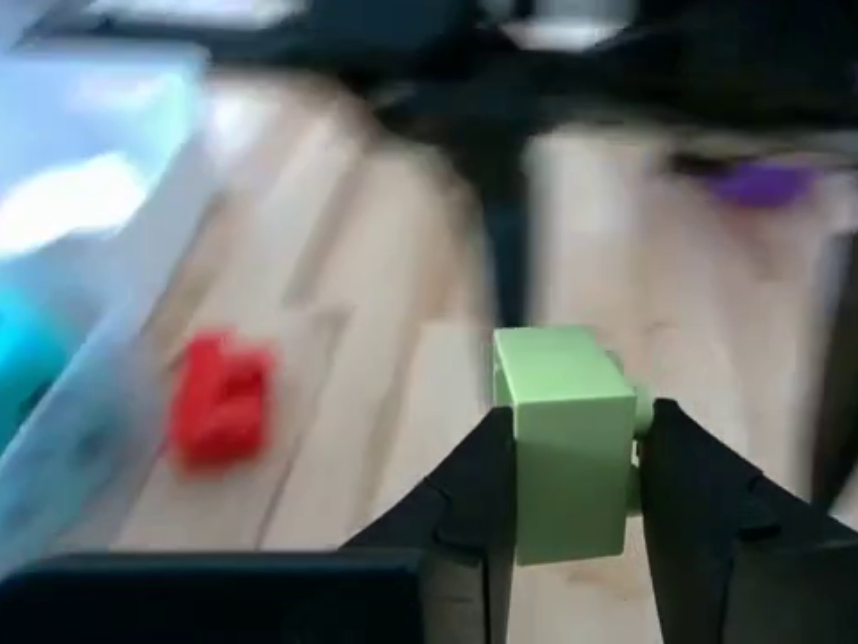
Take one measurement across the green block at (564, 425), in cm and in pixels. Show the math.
Physical span: about 4.2 cm
Opposite edges: (564, 328), (564, 560)
Span in the image = 560 - 328 = 232 px
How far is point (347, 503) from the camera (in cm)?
26.7
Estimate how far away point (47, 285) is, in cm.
24.8
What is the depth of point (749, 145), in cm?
12.9
